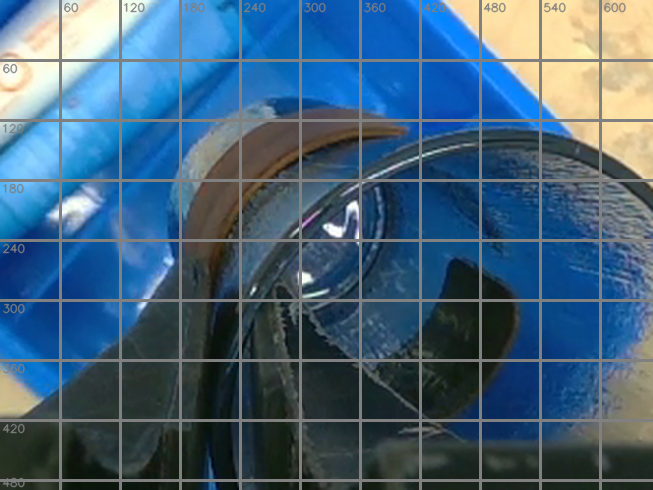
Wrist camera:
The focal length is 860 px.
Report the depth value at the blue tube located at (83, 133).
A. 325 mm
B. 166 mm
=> A
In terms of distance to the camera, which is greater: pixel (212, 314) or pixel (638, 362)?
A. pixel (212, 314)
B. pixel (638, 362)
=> B
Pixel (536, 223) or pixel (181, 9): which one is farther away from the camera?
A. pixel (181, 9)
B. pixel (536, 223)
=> A
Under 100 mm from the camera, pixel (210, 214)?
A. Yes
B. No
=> B
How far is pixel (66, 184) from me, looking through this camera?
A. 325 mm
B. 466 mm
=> A
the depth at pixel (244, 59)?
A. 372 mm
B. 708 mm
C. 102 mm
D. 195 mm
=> A
